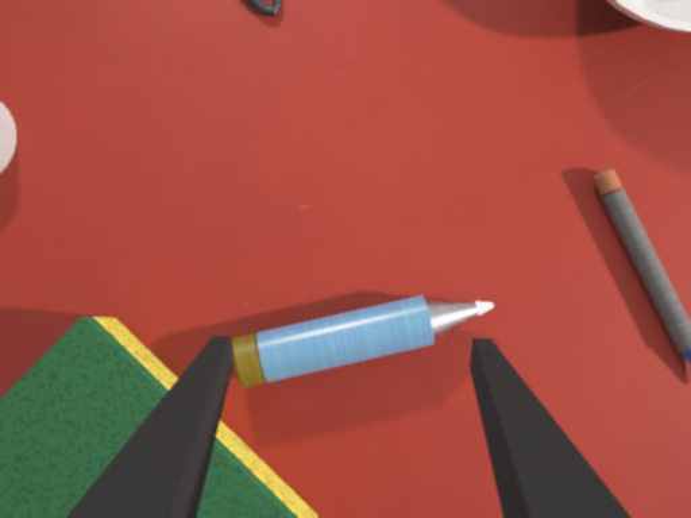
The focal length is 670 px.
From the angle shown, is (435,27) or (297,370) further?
(435,27)

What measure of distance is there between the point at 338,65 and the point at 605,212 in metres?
0.117

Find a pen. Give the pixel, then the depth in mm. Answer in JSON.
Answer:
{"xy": [645, 259], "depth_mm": 248}

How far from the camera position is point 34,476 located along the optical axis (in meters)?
0.217

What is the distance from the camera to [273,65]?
26.0 cm

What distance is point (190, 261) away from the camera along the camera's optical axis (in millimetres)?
253

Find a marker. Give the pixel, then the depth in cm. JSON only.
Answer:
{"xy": [347, 337], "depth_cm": 23.3}

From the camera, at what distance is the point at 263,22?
0.262m

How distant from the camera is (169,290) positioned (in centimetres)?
25.2

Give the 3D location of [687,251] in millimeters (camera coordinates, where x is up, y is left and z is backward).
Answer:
(3, -130, -256)

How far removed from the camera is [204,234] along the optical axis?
25.4cm

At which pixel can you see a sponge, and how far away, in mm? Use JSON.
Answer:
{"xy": [96, 418], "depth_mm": 219}

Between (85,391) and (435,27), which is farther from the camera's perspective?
(435,27)

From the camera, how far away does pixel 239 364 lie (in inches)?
9.12

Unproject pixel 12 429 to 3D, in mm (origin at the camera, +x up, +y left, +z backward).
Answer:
(-55, 107, -218)

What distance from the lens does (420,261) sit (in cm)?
25.4

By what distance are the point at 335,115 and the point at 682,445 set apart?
0.179 metres

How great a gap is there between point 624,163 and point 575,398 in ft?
0.300

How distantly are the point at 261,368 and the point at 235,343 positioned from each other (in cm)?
1.3
